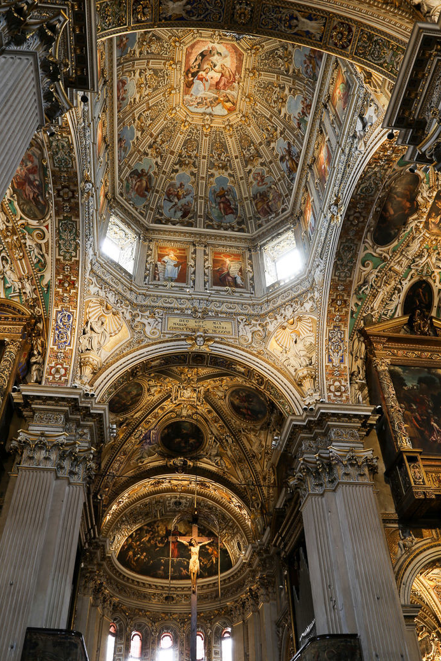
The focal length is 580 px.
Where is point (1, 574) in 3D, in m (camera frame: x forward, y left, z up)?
(11.55, 4.39, -4.91)

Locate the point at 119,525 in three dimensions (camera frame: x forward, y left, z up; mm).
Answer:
(24561, 4308, -8295)

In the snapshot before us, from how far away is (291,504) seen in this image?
16467 millimetres

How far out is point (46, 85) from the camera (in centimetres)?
813

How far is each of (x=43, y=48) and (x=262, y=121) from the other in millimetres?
13021

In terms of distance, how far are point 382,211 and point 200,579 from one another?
1802 centimetres

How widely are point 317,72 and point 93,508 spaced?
48.4ft

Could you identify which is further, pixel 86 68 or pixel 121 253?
pixel 121 253

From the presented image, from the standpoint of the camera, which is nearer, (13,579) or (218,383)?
(13,579)

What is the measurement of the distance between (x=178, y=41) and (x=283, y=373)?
35.2ft

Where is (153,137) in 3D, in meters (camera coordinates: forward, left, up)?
(19.93, 2.25, 6.51)

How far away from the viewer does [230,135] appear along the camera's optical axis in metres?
20.6

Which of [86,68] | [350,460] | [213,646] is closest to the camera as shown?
[86,68]

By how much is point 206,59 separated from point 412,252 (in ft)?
29.8

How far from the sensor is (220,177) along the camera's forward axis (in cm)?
2096

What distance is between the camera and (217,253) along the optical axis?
20.4 meters

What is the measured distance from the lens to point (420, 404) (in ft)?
50.7

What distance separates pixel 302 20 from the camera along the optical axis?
10989 mm

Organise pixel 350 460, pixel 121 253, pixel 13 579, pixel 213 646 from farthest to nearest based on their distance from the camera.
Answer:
pixel 213 646 → pixel 121 253 → pixel 350 460 → pixel 13 579

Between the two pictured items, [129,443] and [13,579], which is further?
[129,443]

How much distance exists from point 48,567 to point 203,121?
15031 mm

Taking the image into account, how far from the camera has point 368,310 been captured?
1686 cm

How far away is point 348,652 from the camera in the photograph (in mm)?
11371
